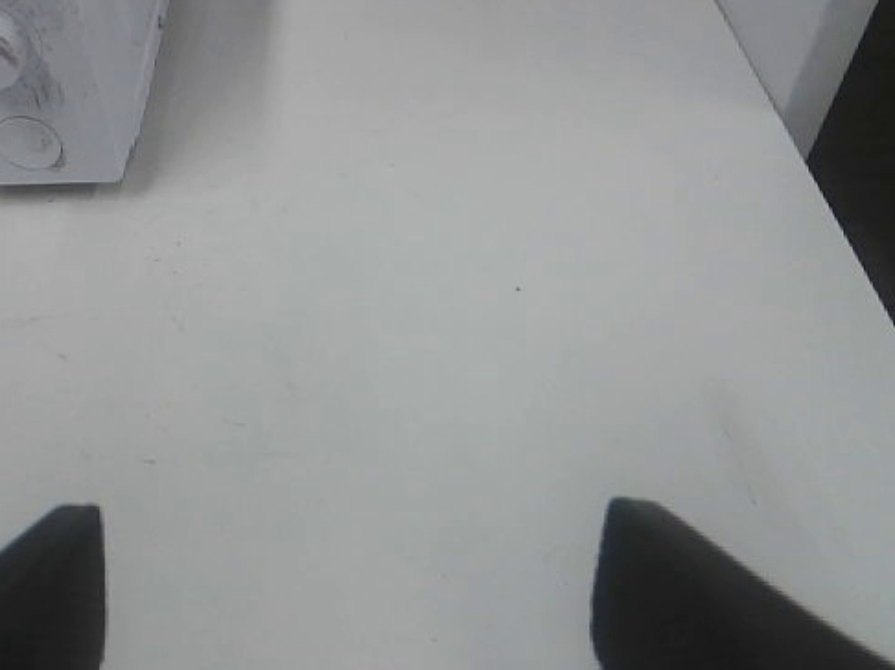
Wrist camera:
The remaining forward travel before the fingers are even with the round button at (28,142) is 40.7 centimeters.
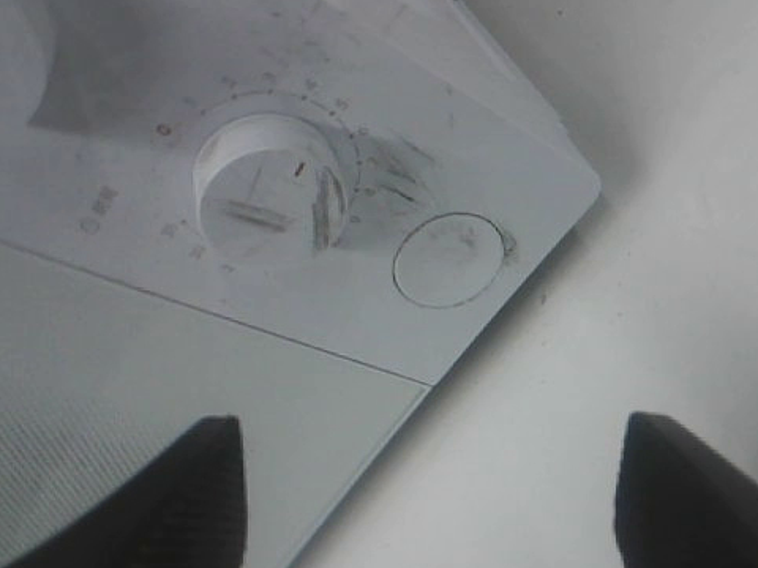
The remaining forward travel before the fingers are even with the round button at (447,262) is 12.2 centimeters.
